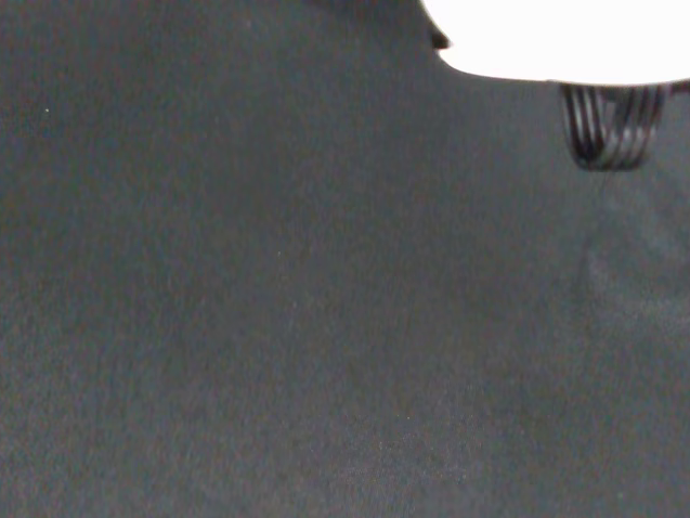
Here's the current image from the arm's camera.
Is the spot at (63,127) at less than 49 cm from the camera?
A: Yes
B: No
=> A
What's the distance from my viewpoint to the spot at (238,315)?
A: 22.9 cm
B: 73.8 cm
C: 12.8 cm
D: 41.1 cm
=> A
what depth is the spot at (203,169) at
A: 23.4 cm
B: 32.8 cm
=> A
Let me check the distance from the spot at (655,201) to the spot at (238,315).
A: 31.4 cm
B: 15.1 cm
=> B
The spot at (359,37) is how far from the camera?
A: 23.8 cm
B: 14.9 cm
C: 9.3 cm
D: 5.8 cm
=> A
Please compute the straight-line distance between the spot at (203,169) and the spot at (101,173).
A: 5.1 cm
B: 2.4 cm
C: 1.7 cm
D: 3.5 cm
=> D
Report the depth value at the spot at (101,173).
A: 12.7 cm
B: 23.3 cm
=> B
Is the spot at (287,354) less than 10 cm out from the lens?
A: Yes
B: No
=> B
